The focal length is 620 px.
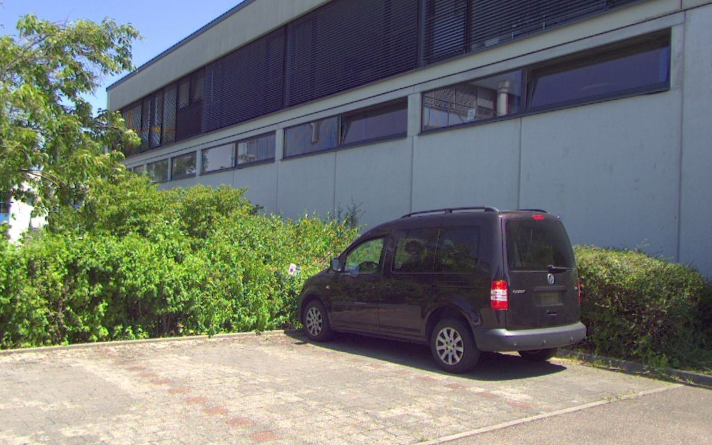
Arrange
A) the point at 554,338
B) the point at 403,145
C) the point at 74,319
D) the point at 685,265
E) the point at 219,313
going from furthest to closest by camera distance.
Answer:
the point at 403,145 → the point at 219,313 → the point at 685,265 → the point at 74,319 → the point at 554,338

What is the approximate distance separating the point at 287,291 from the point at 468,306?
4.10 m

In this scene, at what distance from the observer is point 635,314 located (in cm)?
811

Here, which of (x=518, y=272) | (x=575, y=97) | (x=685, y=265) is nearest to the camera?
(x=518, y=272)

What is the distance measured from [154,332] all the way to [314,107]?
981 cm

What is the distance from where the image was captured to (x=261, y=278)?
1019cm

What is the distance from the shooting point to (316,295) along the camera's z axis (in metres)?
9.37

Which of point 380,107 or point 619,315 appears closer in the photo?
point 619,315

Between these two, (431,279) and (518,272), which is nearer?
(518,272)

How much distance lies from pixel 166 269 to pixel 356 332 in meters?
3.10

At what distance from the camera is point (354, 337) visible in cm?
925

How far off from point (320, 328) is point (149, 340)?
2.49m

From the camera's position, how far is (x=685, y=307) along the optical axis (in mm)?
8158

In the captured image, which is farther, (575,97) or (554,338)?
(575,97)

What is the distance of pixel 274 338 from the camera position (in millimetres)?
8958

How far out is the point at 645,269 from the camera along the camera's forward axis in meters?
8.28

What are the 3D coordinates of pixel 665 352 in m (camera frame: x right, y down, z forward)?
(3.62, 1.49, 7.79)

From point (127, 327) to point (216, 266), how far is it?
5.97 ft

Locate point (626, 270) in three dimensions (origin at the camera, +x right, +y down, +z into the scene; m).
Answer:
(3.38, 0.59, 8.27)

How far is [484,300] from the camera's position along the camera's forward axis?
702cm

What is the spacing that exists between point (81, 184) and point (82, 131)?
1.03 m

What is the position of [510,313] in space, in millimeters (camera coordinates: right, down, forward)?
(1613, 936, 6759)

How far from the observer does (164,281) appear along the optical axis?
866 cm
